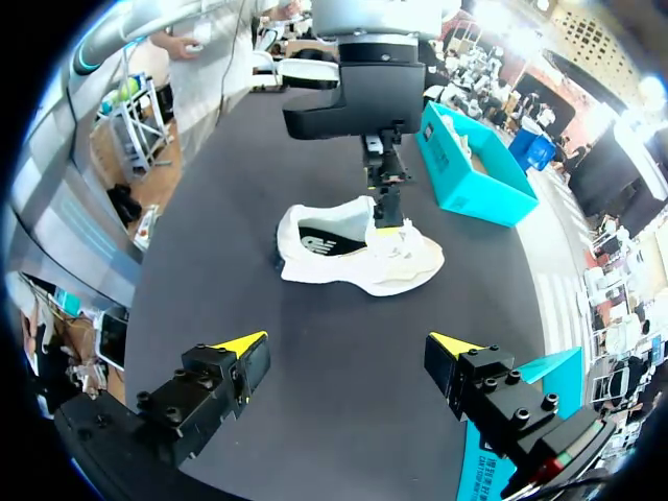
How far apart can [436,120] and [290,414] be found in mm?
755

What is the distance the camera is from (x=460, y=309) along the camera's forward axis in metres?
0.391

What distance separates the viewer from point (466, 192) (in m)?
0.444

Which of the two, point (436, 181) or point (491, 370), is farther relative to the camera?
point (436, 181)

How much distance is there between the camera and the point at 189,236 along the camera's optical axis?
340 millimetres

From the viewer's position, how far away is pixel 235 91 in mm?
687

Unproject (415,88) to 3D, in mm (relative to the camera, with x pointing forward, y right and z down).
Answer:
(121, 49, -124)

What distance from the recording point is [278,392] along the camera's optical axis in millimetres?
267

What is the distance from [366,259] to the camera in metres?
0.293

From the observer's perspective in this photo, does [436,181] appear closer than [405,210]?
No

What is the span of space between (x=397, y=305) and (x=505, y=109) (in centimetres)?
572.5

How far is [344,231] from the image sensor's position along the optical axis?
352mm

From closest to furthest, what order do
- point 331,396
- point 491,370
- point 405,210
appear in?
point 491,370 < point 331,396 < point 405,210

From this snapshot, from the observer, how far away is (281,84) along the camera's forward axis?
1.125 meters

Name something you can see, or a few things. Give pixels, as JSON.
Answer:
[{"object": "shoe", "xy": [355, 251]}]

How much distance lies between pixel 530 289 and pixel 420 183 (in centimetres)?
44.7

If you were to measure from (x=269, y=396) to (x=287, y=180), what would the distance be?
0.416 metres

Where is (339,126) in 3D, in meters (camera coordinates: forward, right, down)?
(0.147, -0.007, -0.099)
